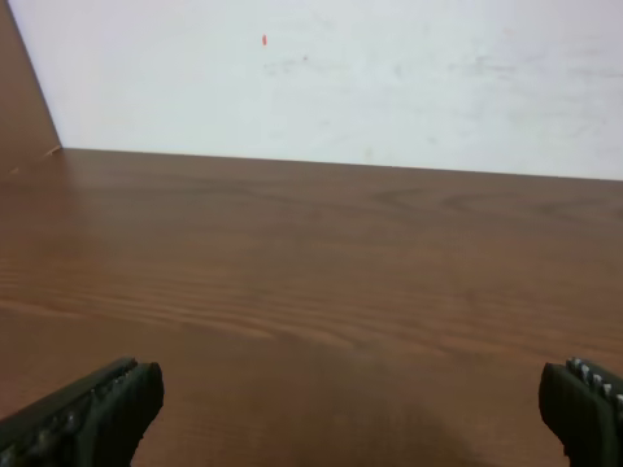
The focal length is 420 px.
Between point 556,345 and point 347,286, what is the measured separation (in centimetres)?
17.8

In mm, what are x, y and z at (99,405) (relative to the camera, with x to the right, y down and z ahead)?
(-38, 31, 80)

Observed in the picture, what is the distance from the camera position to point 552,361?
295 millimetres

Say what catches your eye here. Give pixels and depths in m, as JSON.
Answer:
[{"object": "white wall", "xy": [456, 78], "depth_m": 0.523}]

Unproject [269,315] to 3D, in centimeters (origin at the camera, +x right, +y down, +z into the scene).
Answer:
(-3.4, 6.8, 35.6)

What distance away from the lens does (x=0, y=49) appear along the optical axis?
0.60 metres

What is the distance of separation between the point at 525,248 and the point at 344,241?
0.617 ft

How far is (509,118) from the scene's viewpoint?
53.3cm

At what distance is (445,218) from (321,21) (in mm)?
290

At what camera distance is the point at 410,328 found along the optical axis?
33.3 cm

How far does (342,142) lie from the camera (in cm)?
60.4

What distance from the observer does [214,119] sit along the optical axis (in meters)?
0.63

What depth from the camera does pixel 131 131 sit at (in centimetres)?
67.3

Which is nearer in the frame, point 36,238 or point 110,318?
point 110,318

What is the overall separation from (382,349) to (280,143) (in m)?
0.39

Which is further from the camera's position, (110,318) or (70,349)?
(110,318)

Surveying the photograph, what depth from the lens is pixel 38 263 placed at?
441 millimetres
